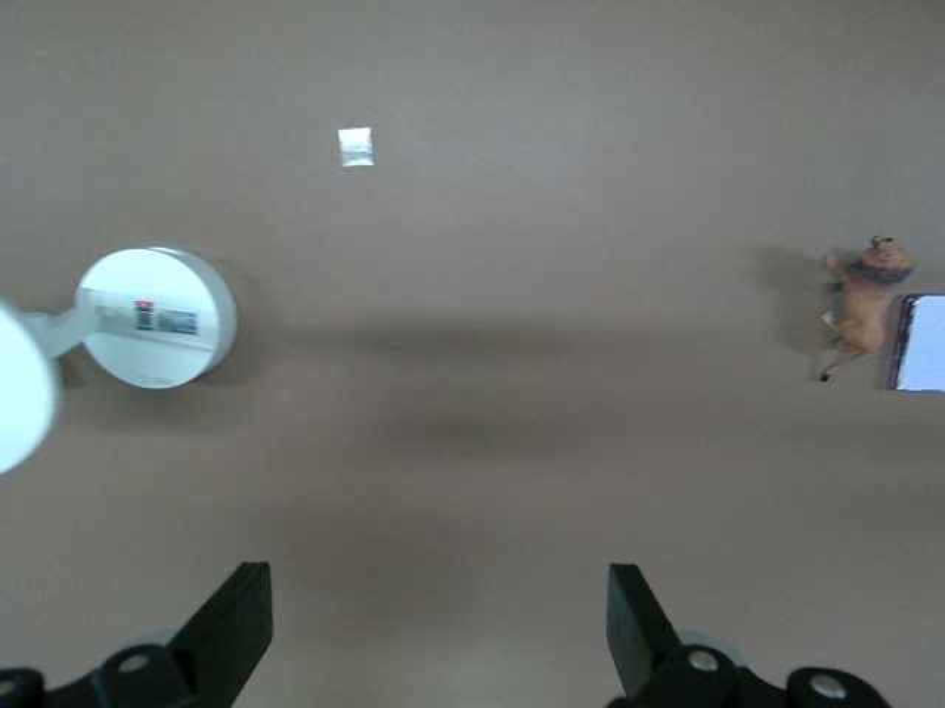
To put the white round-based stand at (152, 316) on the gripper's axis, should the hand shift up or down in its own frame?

Up.

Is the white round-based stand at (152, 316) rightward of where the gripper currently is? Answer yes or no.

No.

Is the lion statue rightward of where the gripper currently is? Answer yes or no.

Yes.

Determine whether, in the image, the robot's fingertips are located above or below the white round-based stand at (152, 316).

Below.

